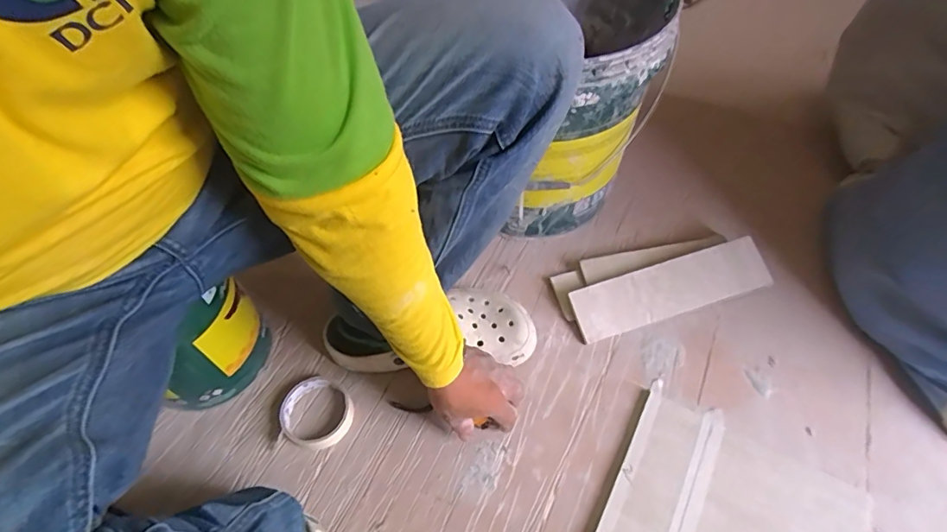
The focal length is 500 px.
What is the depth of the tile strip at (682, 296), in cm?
69.3
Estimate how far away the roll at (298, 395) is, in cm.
61.5
